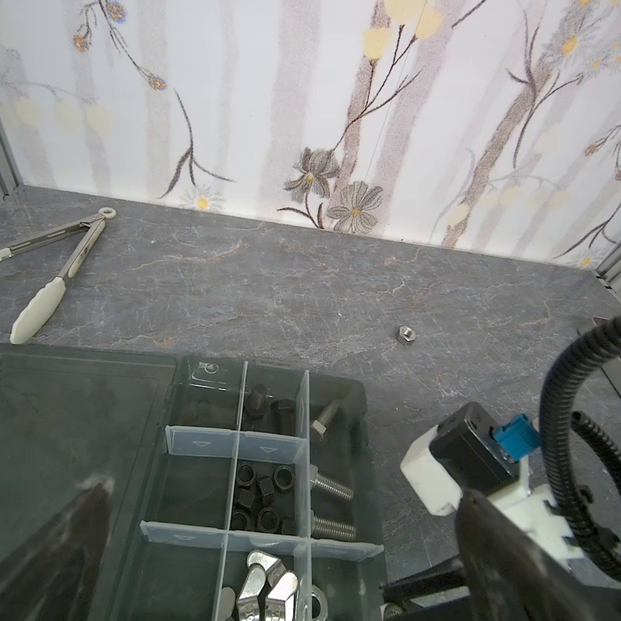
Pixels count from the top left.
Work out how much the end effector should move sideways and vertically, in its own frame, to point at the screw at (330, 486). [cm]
right by 5.0 / down by 20.6
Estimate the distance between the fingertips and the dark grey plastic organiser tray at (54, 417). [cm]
33.7
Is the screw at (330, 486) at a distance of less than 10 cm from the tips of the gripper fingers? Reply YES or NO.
NO
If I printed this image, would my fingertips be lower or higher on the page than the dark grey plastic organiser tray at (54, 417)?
lower
